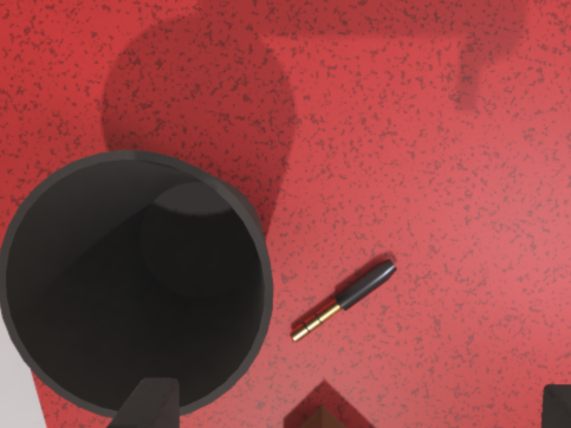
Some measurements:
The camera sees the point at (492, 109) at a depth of 27.6 centimeters.
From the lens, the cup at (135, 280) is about 27.6 centimeters away.
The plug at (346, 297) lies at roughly 28.2 centimeters from the camera.
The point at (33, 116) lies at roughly 29.1 centimeters from the camera.
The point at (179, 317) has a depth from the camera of 27.0 centimeters.
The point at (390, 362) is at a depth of 29.4 centimeters.
